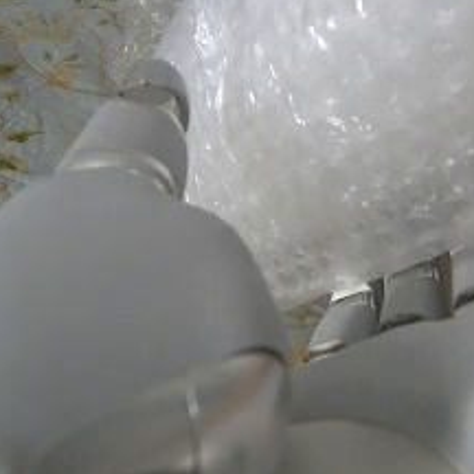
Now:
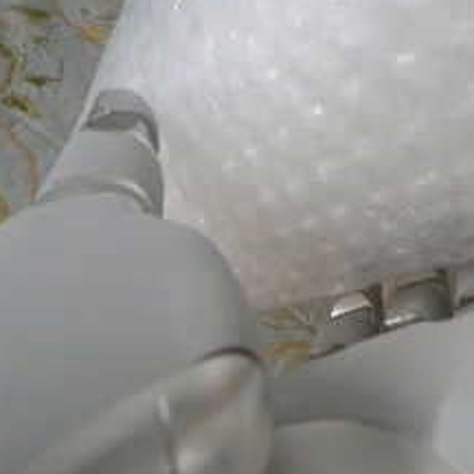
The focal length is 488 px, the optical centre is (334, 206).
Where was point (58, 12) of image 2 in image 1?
[22, 62]
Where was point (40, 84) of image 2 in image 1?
[23, 140]
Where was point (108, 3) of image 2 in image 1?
[69, 42]
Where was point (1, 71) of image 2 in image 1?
out of view
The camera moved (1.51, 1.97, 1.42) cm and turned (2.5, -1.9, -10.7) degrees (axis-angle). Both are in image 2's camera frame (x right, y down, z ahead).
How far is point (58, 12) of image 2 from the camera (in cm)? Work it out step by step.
Same point in image 1: (22, 62)
Lens distortion: small, but non-square pixels can throw off triangulation
Depth by eye ~ 65.6 cm
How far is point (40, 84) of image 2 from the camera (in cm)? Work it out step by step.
Same point in image 1: (23, 140)
Lens distortion: small, but non-square pixels can throw off triangulation
Depth by eye ~ 55.1 cm
